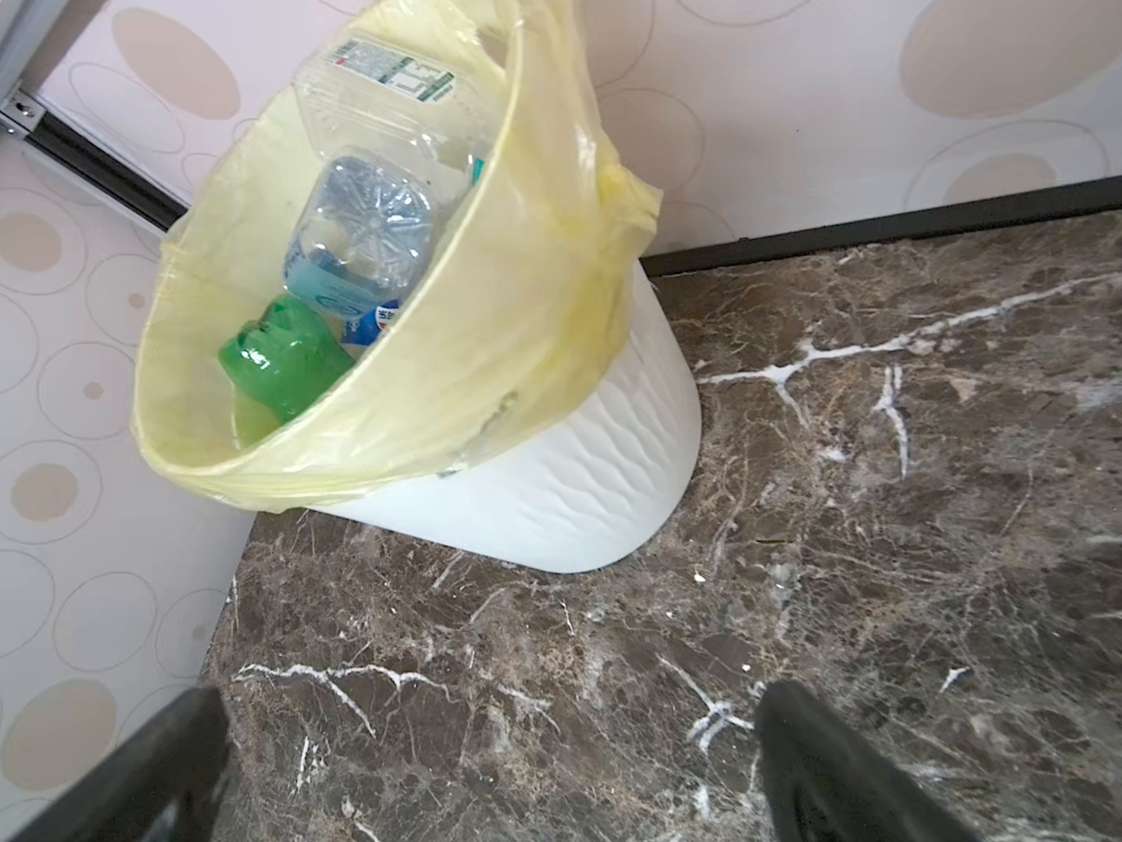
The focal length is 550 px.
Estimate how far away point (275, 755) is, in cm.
53.8
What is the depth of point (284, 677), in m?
0.572
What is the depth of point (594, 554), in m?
0.388
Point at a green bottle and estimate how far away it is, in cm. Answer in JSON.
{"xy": [284, 360], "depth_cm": 31.3}
